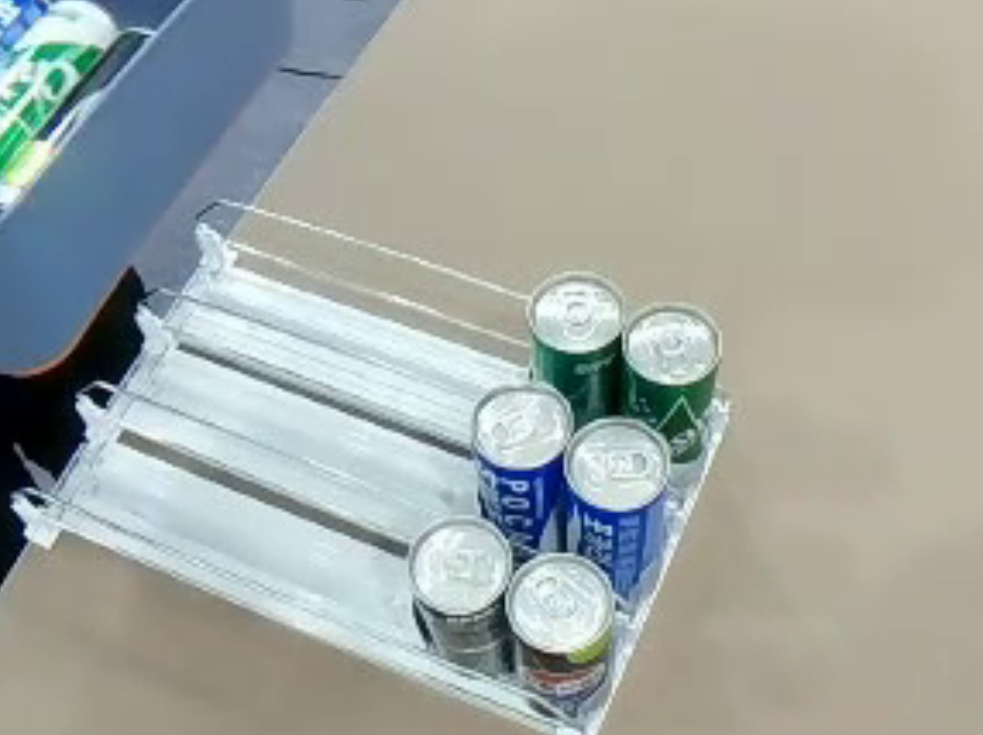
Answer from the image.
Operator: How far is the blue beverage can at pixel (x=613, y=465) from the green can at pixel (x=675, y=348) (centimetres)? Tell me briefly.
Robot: Just about 7.6 centimeters.
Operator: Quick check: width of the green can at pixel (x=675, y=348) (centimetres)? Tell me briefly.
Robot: Best guess: 4.4 centimeters.
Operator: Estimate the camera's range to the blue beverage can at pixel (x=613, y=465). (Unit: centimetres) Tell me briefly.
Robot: 59.9 centimeters from the camera.
